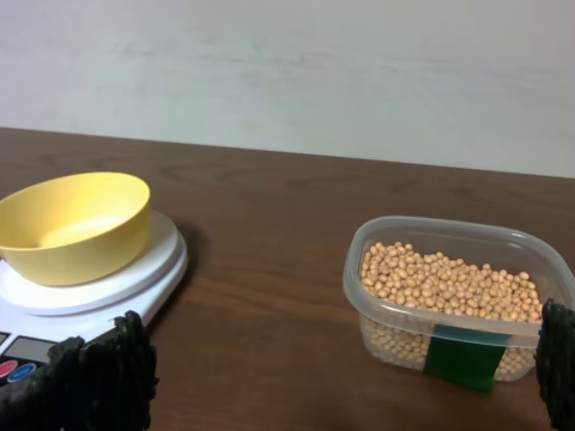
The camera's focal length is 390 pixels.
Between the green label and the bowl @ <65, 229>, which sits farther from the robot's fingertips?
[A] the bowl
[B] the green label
[A] the bowl
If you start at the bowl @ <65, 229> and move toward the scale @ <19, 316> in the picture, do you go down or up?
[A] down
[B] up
[A] down
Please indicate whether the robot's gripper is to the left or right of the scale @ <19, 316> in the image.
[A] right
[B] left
[A] right
